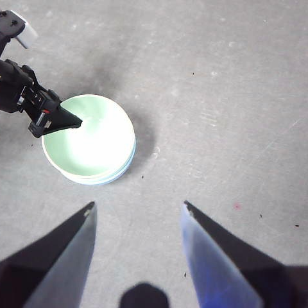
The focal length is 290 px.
Query: How long is a straight line from the fingertips to the stacked bowls at pixel (93, 134)?
Result: 37.9 cm
